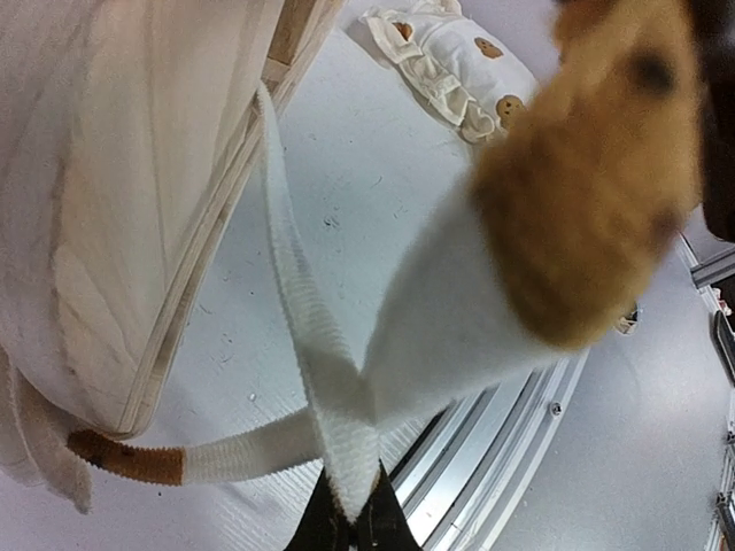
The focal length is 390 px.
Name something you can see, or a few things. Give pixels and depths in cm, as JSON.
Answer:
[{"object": "small bear-print pillow", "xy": [459, 57], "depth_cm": 34.7}]

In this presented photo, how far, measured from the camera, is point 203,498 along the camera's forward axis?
17.4 cm

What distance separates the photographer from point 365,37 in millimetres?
375

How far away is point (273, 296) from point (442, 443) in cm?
14.2

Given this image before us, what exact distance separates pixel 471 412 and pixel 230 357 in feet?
0.526

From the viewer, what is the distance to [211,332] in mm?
213

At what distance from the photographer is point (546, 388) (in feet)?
0.908

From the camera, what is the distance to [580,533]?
0.239 meters

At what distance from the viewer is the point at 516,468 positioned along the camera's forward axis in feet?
0.785

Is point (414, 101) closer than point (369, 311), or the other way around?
point (369, 311)

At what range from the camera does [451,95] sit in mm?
357

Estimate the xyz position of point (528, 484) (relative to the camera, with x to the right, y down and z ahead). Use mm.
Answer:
(125, 157, 238)

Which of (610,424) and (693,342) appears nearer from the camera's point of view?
(610,424)

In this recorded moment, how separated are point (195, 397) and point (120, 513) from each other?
81mm

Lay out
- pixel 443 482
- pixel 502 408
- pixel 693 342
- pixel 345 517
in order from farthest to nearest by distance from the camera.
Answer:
pixel 693 342, pixel 502 408, pixel 443 482, pixel 345 517

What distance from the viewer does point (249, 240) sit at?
0.243 m

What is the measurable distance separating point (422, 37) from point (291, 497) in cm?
41.5

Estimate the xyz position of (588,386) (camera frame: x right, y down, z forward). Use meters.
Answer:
(0.205, 0.104, 0.297)
